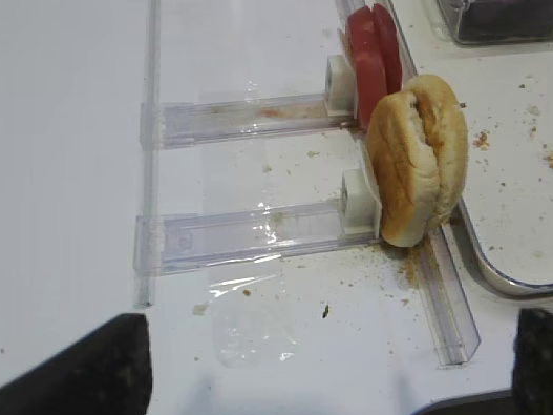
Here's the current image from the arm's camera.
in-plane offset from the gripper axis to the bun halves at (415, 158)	0.044 m to the right and 0.008 m up
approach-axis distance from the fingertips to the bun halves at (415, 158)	0.151 m
